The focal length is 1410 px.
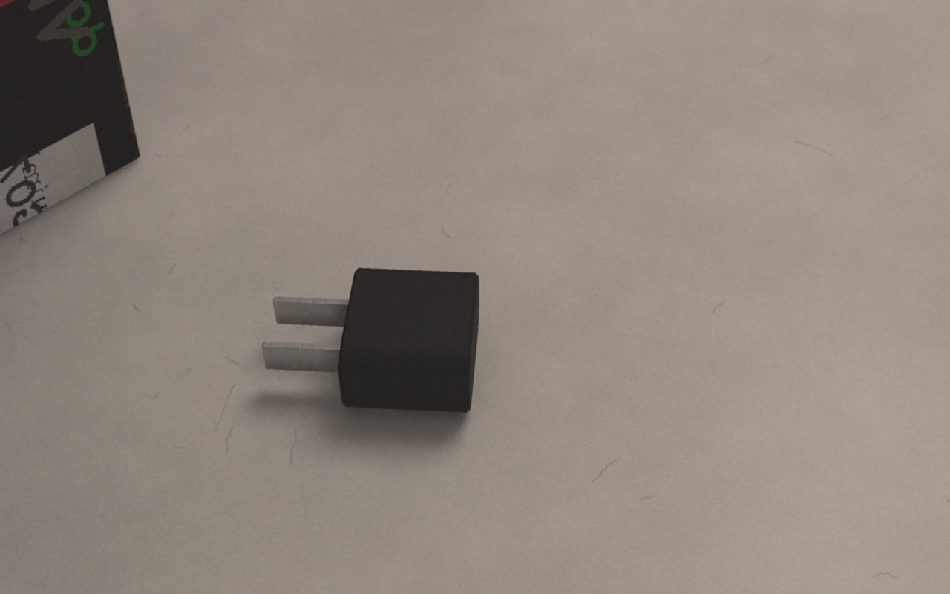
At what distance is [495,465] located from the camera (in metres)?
0.27

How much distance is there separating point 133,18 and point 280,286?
117 mm

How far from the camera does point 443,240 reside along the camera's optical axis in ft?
1.03

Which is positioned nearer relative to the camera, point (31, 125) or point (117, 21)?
point (31, 125)

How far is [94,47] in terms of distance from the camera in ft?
1.01

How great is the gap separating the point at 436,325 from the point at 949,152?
0.466 ft

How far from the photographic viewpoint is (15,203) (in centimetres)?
31.3

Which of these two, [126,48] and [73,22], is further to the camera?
[126,48]

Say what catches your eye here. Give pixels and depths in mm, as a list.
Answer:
- plug (391, 339): 268 mm

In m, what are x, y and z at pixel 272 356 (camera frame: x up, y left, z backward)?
(-0.012, 0.039, -0.276)

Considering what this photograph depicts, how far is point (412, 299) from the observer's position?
276mm

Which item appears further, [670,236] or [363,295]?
[670,236]

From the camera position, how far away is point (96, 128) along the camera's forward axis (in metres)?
0.32

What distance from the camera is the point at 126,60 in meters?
0.36

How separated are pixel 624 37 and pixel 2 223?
0.16 meters

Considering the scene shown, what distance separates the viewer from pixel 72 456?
26.9 cm

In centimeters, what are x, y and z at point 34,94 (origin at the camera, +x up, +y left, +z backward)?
(4.3, 9.4, -30.3)
